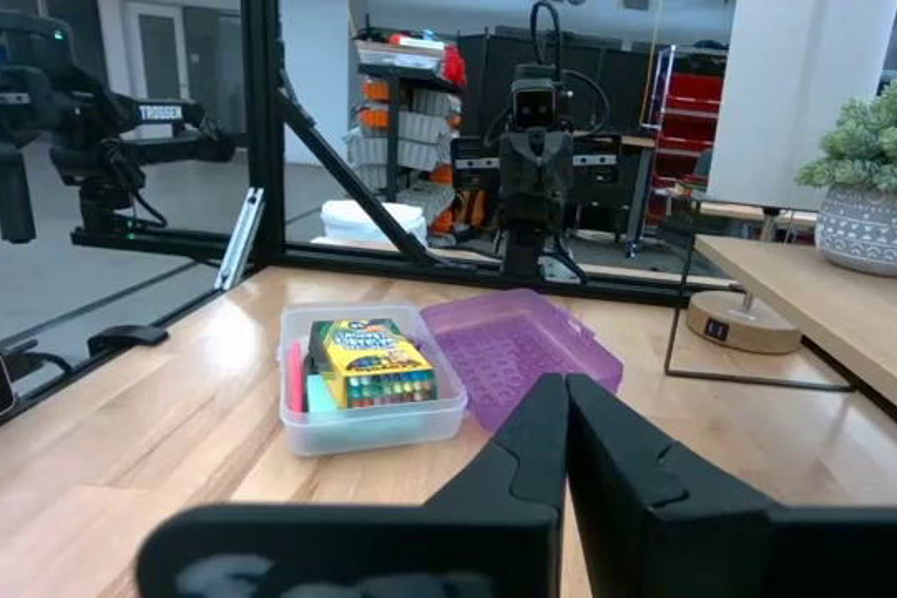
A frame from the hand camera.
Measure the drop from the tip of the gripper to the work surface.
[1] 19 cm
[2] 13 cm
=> 1
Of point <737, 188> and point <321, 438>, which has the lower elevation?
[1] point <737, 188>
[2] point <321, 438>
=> 2
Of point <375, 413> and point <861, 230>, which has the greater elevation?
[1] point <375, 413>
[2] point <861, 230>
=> 2
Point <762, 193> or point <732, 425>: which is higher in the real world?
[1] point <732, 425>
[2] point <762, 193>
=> 2
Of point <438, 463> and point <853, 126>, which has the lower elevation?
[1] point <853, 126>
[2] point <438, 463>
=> 2
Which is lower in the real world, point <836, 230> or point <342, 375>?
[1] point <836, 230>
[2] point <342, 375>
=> 2
